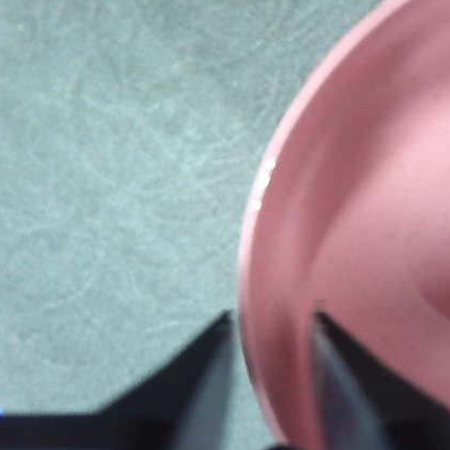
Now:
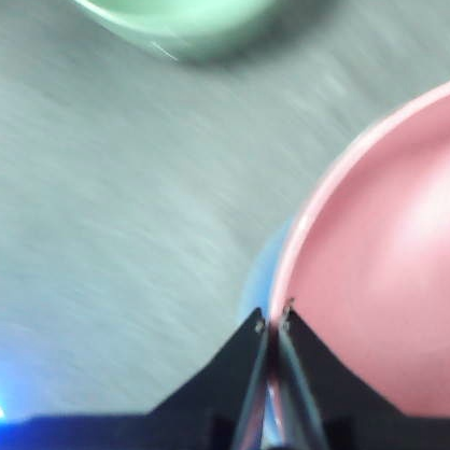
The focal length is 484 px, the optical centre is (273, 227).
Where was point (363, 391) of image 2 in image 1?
on the gripper
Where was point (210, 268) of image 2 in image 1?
[193, 148]
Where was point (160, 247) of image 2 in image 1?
[113, 117]
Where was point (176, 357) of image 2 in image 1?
[157, 282]
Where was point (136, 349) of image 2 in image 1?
[100, 271]
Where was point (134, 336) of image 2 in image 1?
[95, 253]
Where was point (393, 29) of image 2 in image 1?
out of view
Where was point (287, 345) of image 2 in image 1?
on the gripper
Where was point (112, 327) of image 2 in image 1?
[63, 242]
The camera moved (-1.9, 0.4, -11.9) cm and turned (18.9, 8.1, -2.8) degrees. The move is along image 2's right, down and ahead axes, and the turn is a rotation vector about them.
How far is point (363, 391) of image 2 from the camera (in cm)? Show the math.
Same point in image 1: it moves with the camera, so can't triangulate
Depth ≈ 8.8 cm
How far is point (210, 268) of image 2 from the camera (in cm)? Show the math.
Same point in image 1: (193, 148)
Lens distortion: small
Without the rotation = (193, 148) rotated by (-18.9, -8.1, 2.8) degrees = (120, 304)
Disparity in x = 120 − 210 = -90 px
Pixels from centre = 120 − 273 = -153 px
Depth = (focal length × move right − pixels from centre × move ahead) ÷ disparity = (484 × (-1.9) − (-153) × (-11.9)) ÷ (-90) = (-919.6 − 1820.7) ÷ (-90) = -2740.3 ÷ (-90) = 30.4 cm
